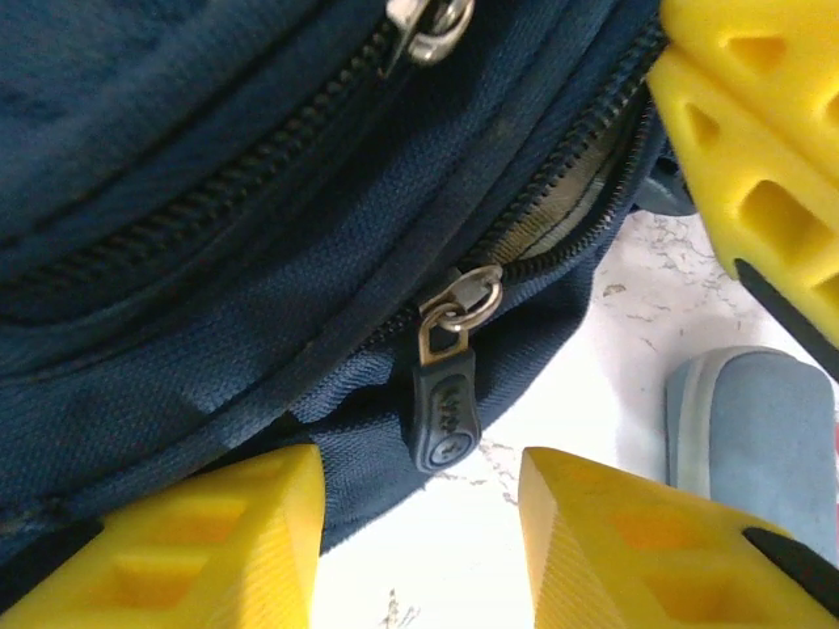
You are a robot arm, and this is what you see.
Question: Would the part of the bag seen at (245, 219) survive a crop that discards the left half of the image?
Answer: No.

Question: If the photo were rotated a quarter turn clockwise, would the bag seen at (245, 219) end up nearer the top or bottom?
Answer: Top.

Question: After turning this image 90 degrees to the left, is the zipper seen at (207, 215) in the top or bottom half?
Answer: Bottom.

